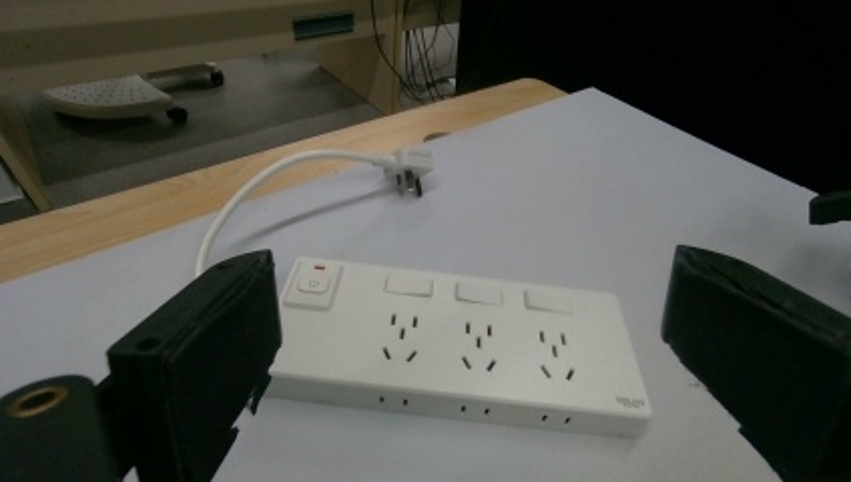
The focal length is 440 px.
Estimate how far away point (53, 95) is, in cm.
149.0
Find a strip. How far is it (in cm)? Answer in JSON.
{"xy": [462, 348], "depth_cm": 24.5}
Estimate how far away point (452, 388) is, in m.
0.227
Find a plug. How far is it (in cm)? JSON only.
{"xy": [412, 167], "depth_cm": 36.4}
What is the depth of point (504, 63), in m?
1.305
